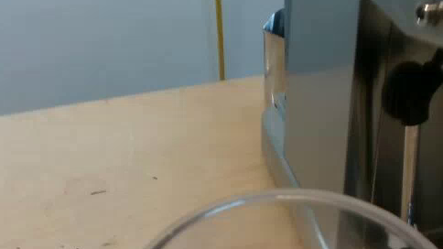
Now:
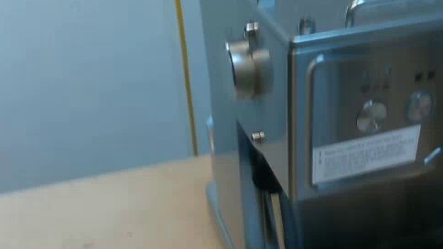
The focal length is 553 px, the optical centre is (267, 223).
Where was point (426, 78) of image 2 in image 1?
out of view
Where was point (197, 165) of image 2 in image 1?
[241, 89]
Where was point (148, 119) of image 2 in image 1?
[168, 36]
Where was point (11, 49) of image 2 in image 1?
out of view
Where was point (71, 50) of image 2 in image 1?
out of view
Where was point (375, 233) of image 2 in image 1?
out of view
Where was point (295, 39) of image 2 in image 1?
out of view
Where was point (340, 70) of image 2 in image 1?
out of view
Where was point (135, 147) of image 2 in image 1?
[150, 71]
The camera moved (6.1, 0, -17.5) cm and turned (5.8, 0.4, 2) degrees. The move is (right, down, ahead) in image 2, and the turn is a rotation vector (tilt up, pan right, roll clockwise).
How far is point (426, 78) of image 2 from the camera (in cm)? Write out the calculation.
Same point in image 1: out of view, so can't triangulate
Depth ≈ 30.8 cm
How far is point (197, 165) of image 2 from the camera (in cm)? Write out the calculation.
Same point in image 1: (241, 89)
Lens distortion: small
Corrected for the turn = (241, 89) rotated by (-5.8, -0.4, -2) degrees = (234, 148)
Shift in x = 234 − 197 = 37 px
Pixels from centre = 234 − 267 = -33 px
Depth = (focal length × move right − pixels from centre × move ahead) / shift = (553 × 6.1 − (-33) × (-17.5)) / 37 = (3373.3 − 577.5) / 37 = 2795.8 / 37 = 75.6 cm
